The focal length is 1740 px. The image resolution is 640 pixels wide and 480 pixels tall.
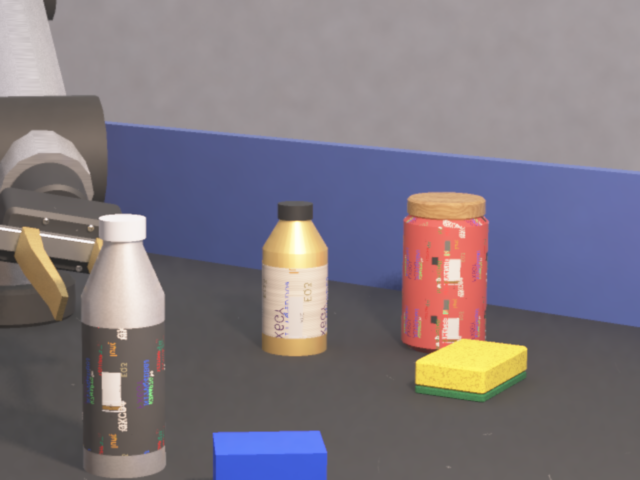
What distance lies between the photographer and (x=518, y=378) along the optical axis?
4.559 feet

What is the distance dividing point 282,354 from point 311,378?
0.082 m

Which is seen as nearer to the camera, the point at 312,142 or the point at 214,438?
the point at 214,438

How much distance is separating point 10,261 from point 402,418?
0.311 metres

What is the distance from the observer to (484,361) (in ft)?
4.430

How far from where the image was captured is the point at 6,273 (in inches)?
62.26

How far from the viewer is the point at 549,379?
1404mm

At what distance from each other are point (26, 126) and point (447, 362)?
37.7cm

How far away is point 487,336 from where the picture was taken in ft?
5.101

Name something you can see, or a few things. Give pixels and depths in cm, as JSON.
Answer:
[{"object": "bottle", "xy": [294, 284], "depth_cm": 146.4}, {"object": "sponge", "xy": [471, 370], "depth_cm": 132.9}]

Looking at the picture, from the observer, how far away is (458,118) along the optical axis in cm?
433.8

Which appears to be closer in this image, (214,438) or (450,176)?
(214,438)

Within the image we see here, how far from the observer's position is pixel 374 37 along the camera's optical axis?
14.357ft

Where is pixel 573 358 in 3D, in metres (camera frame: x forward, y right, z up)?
(1.475, 0.215, -0.101)

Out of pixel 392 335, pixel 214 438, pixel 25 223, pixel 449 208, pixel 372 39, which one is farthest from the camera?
pixel 372 39

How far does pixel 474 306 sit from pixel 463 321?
0.016 meters

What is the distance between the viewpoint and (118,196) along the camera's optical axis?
6.464 ft

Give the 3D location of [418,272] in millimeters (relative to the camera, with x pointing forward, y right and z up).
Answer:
(1475, 84, -28)
